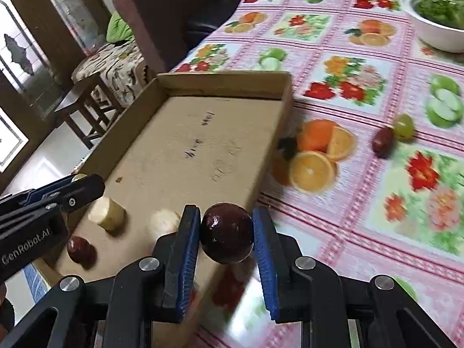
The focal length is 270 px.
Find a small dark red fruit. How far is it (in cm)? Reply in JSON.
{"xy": [79, 248], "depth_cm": 22.2}
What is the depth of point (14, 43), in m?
2.044
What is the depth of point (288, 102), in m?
0.267
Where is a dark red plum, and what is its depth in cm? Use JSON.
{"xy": [227, 232], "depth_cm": 11.4}
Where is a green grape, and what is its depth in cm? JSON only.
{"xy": [403, 126], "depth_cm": 20.5}
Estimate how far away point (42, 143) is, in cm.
255.7
